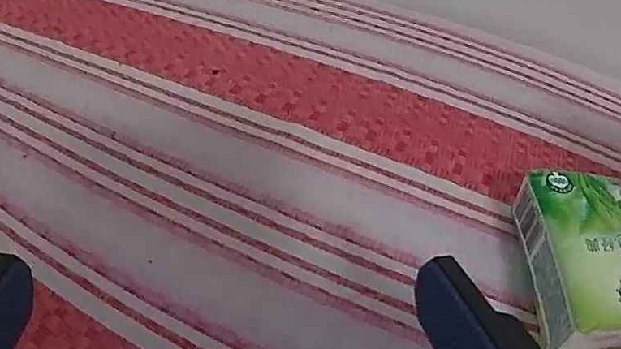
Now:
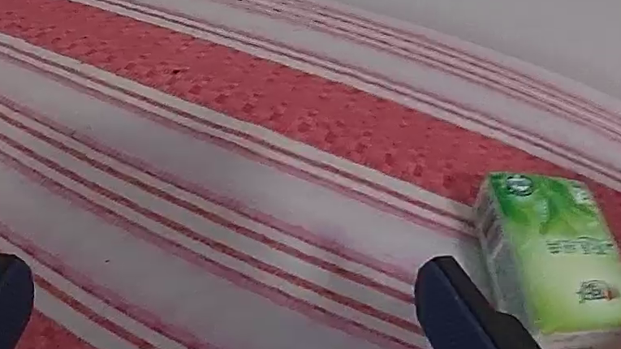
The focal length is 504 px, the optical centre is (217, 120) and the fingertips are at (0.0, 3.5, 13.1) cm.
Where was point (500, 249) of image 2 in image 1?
[539, 247]
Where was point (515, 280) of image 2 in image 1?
[555, 279]
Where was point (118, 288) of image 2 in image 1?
[161, 288]
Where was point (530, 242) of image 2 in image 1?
[569, 240]
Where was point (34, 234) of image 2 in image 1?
[75, 234]
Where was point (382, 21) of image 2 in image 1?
[421, 19]
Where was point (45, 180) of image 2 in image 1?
[86, 180]
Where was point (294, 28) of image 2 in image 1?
[333, 27]
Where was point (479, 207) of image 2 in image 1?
[518, 205]
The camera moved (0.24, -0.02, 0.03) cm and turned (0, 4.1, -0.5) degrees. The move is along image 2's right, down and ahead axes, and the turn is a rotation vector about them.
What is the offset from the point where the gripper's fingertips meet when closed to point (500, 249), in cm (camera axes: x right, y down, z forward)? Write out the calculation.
Match in image 1: (539, 247)
Lens distortion: too large to triangulate
Depth by eye ≈ 16.5 cm
Right of the camera ≈ 10.7 cm
Down from the camera ≈ 4.9 cm
From the fingertips = (right, down, depth) - fingertips = (10.7, 4.9, 16.5) - (0.0, 3.5, 13.1) = (10.7, 1.4, 3.4) cm
Between the fingers? no
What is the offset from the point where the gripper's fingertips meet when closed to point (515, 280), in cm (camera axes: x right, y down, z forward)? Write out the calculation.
Match in image 1: (555, 279)
Lens distortion: too large to triangulate
Depth by eye ≈ 15.0 cm
Right of the camera ≈ 10.6 cm
Down from the camera ≈ 5.7 cm
From the fingertips = (right, down, depth) - fingertips = (10.6, 5.7, 15.0) - (0.0, 3.5, 13.1) = (10.6, 2.2, 1.9) cm
Between the fingers? no
